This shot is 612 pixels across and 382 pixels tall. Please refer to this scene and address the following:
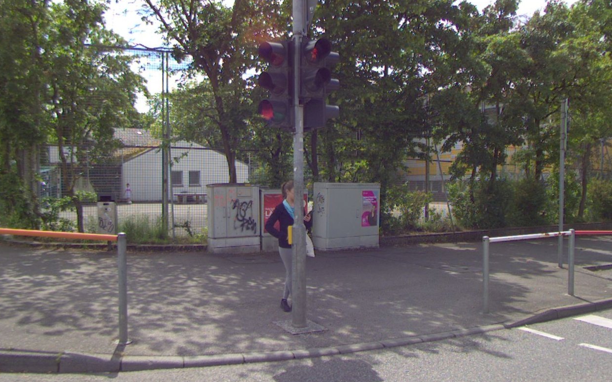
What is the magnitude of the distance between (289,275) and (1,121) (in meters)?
8.74

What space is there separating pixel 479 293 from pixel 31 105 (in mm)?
9224

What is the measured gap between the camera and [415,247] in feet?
37.9

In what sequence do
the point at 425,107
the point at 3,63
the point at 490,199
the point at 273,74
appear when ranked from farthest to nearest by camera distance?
the point at 490,199
the point at 425,107
the point at 3,63
the point at 273,74

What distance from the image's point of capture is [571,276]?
8.59 metres

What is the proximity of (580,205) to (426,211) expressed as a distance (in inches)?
361

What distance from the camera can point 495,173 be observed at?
16.6 meters

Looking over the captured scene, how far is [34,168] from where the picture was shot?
32.6 feet

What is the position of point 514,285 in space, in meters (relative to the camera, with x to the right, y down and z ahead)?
(3.17, 1.40, 7.64)

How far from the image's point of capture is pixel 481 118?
51.2 feet

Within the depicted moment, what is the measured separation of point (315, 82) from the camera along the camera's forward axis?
5083mm

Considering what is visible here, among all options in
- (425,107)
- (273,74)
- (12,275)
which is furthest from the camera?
(425,107)

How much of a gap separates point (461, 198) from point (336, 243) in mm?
6359

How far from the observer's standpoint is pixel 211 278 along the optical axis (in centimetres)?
716

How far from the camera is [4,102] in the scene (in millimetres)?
9530

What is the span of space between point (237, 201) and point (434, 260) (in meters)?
4.15

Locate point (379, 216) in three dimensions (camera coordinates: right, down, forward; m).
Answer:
(1.97, 0.66, 13.25)

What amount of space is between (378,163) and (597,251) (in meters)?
5.84

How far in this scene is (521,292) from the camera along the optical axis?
23.3ft

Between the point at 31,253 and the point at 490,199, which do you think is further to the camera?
the point at 490,199

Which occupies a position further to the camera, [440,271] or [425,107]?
[425,107]

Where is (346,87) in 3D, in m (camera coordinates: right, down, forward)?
(0.83, -2.08, 10.23)

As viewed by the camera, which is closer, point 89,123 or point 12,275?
point 12,275
